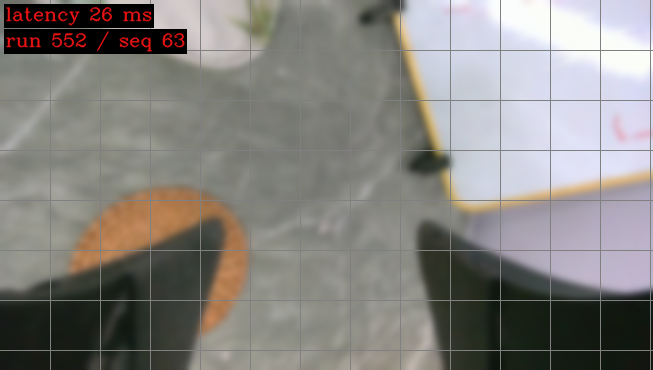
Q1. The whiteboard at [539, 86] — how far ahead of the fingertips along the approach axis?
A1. Roughly 0.166 meters.

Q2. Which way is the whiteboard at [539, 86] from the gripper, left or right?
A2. Right.

